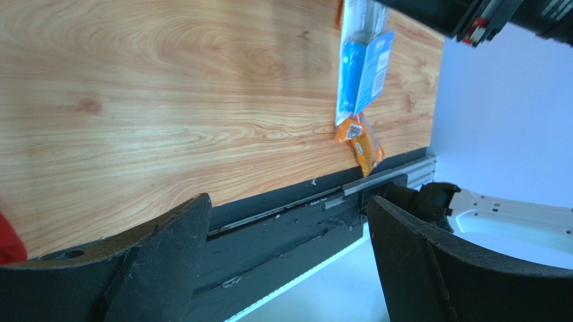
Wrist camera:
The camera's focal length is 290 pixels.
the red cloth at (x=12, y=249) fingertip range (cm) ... 19.1
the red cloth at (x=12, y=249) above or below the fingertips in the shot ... below
